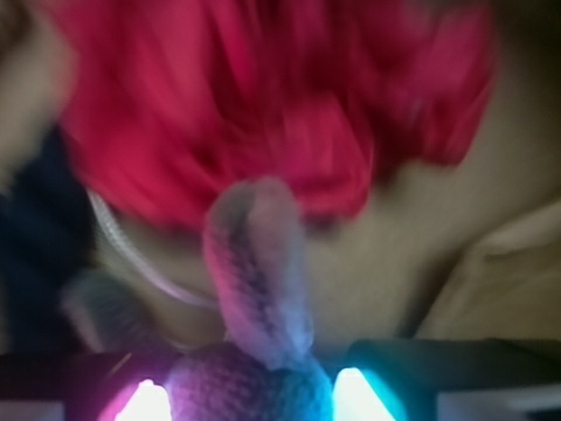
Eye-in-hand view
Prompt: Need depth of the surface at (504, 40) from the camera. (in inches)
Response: 3.3 inches, roughly.

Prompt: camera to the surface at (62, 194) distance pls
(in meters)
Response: It's 0.071 meters away.

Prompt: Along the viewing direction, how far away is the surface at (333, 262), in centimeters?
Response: 8.2 centimeters.

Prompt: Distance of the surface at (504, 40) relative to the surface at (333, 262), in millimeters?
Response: The distance is about 58 millimeters.

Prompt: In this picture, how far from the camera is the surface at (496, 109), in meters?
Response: It's roughly 0.085 meters from the lens.

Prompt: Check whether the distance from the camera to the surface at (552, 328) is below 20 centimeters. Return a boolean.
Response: true

